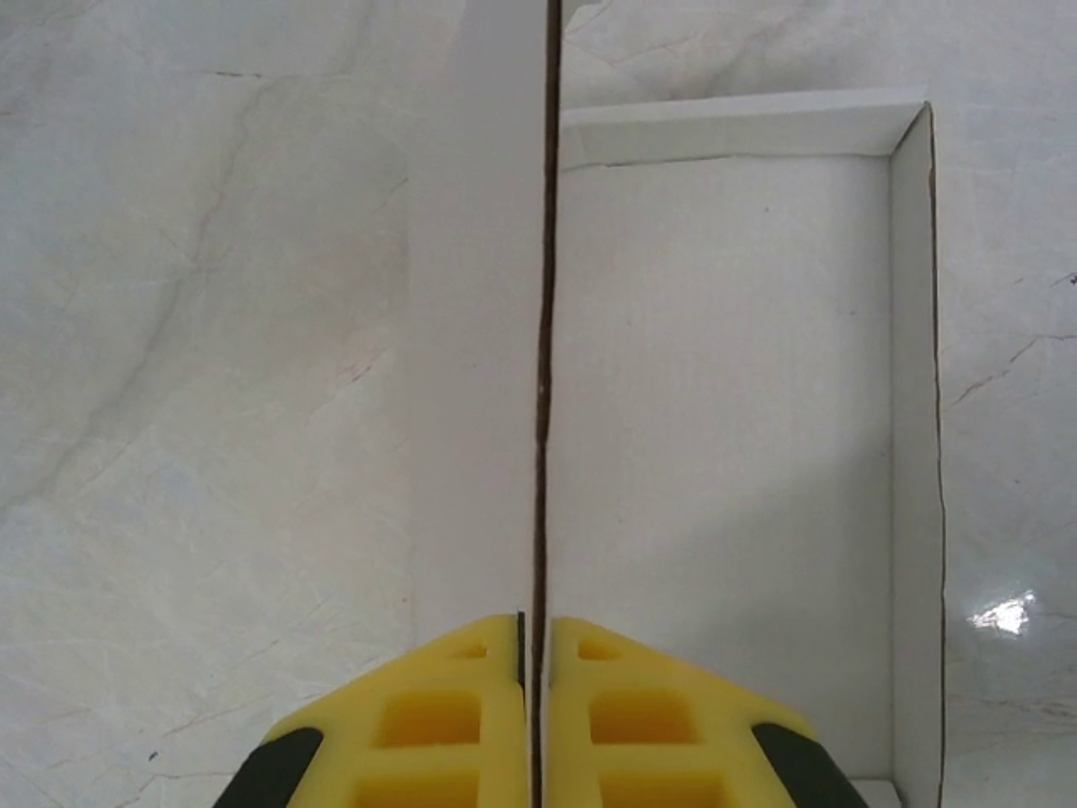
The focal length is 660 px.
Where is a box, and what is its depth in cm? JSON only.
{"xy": [737, 509], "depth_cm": 20.7}
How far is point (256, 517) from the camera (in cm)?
23.5
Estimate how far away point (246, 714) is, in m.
0.239
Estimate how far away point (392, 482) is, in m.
0.226
